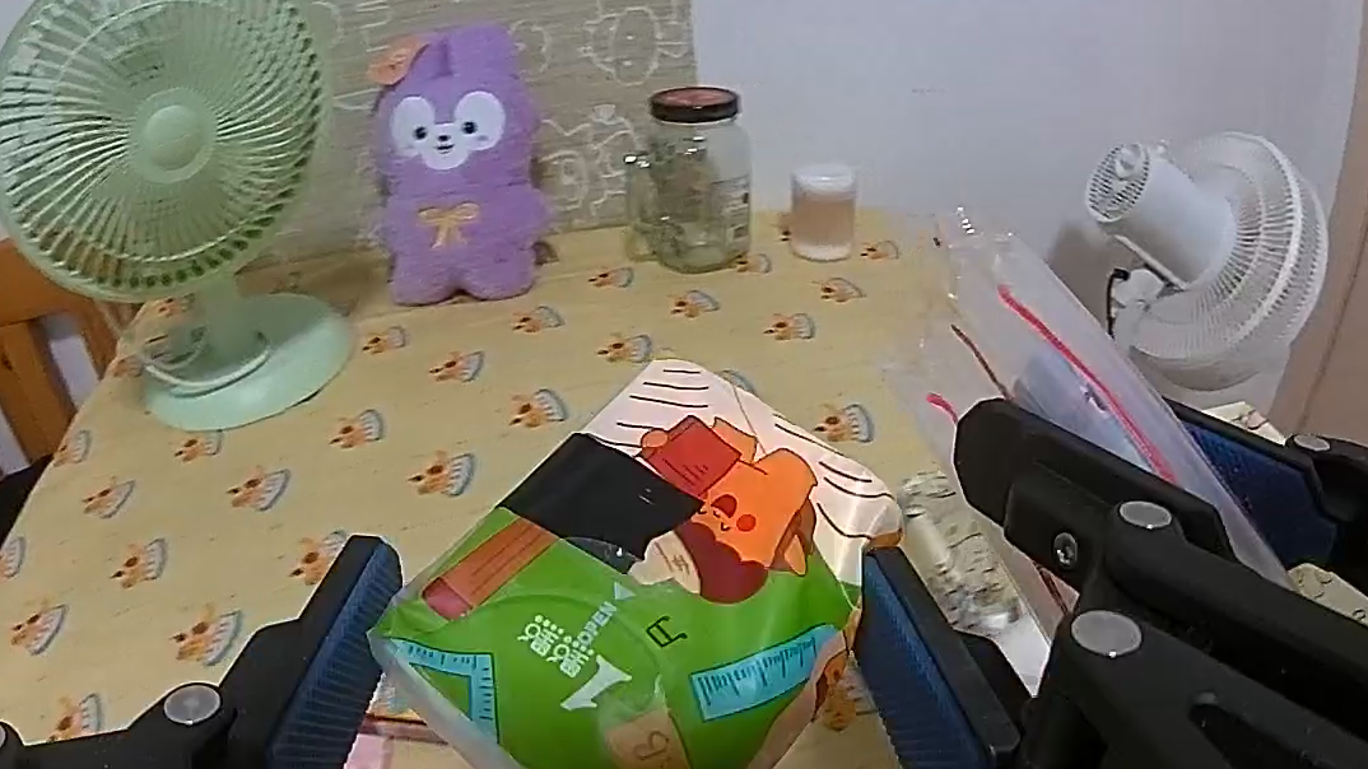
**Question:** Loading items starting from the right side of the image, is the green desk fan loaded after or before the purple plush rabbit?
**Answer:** after

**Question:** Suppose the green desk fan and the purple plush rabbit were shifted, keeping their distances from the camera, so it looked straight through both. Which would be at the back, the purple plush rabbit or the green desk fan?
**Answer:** the purple plush rabbit

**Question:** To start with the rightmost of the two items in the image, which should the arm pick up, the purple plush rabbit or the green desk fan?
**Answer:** the purple plush rabbit

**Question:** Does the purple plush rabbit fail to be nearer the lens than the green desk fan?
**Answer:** yes

